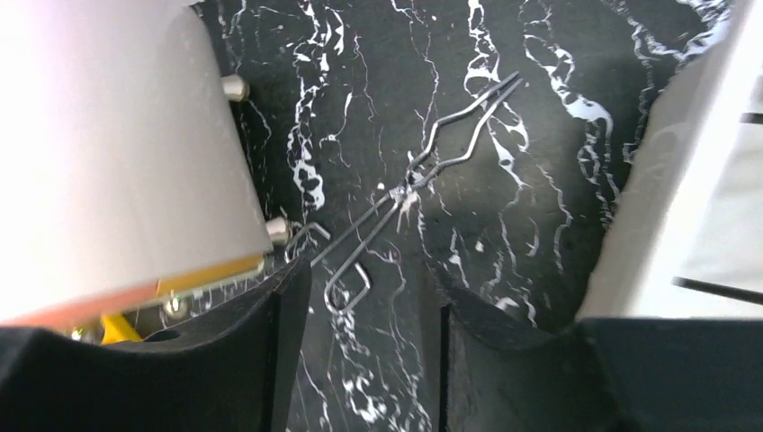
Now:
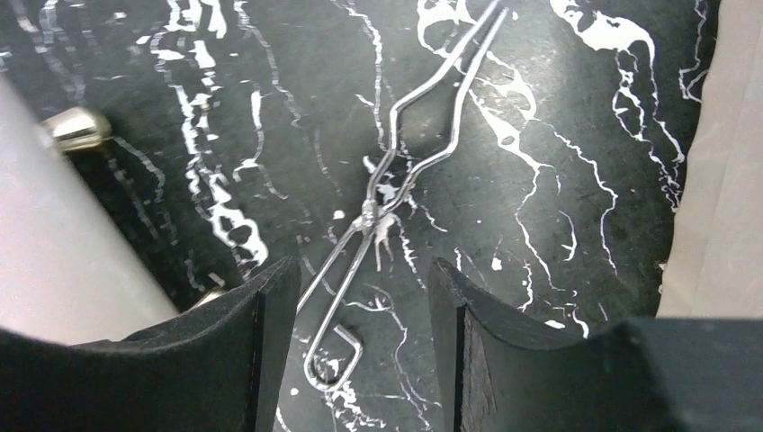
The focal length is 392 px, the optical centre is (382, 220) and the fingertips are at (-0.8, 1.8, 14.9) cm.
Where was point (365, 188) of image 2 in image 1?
[403, 172]
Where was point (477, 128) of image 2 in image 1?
[487, 149]
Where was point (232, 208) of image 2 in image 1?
[310, 164]
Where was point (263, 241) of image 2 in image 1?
[324, 192]
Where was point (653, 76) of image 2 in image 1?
[608, 143]
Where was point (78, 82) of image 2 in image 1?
[238, 60]
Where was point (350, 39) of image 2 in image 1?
[420, 74]
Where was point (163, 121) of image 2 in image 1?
[284, 97]
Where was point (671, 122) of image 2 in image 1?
[615, 175]
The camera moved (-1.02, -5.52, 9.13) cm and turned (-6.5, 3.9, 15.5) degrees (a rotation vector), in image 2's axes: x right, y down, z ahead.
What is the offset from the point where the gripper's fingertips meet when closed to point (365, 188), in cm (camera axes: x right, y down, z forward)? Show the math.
In image 1: (403, 172)
Lens distortion: small
Corrected for the turn = (403, 172) rotated by (6.5, -3.9, -15.5) degrees = (357, 126)
Parallax in y = 126 − 188 = -62 px
Pixels from centre = 126 − 220 = -94 px
Depth = (focal length × move down − pixels from centre × move ahead) ÷ parallax = (392 × (-5.52) − (-94) × 9.13) ÷ (-62) = (-2163.84 − (-858.22)) ÷ (-62) = -1305.62 ÷ (-62) = 21.1 cm
Right of the camera = (x − centre x) × depth ÷ focal length = (365 − 382) × 21.1 ÷ 392 = -0.9 cm
Down from the camera = (y − centre y) × depth ÷ focal length = (188 − 220) × 21.1 ÷ 392 = -1.7 cm
Offset = (right, down, depth) − fingertips = (-0.9, -1.7, 21.1) − (-0.8, 1.8, 14.9) = (-0.1, -3.5, 6.2) cm
Between the fingers? no
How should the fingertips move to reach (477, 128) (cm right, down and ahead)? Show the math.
In image 1: (487, 149)
Lens distortion: small
Corrected for the turn = (487, 149) rotated by (6.5, -3.9, -15.5) degrees = (433, 81)
Parallax in y = 81 − 128 = -47 px
Pixels from centre = 81 − 220 = -139 px
Depth = (focal length × move down − pixels from centre × move ahead) ÷ parallax = (392 × (-5.52) − (-139) × 9.13) ÷ (-47) = (-2163.84 − (-1269.07)) ÷ (-47) = -894.77 ÷ (-47) = 19.0 cm
Right of the camera = (x − centre x) × depth ÷ focal length = (477 − 382) × 19.0 ÷ 392 = 4.6 cm
Down from the camera = (y − centre y) × depth ÷ focal length = (128 − 220) × 19.0 ÷ 392 = -4.5 cm
Offset = (right, down, depth) − fingertips = (4.6, -4.5, 19.0) − (-0.8, 1.8, 14.9) = (5.4, -6.3, 4.1) cm
Between the fingers? no
